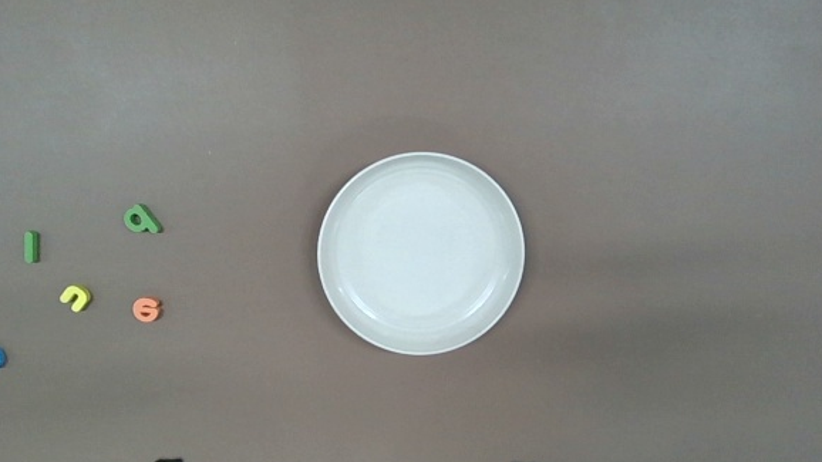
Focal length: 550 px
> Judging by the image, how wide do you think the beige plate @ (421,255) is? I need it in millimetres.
200 millimetres.
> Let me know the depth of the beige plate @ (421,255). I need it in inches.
21.6 inches.
